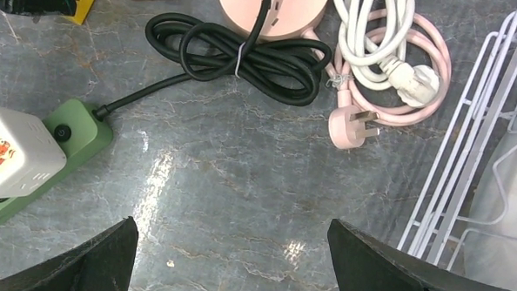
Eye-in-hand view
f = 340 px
**Suppose a robot labels objects in order along a horizontal pass, and the strip at (87, 134) gets a later label than the white cube at (4, 149). Did it start at the left or right?**
left

**Which should a helper touch first if told to work through the objects from right to left in this photo, the strip at (87, 134) or the white cube at (4, 149)?**
the strip

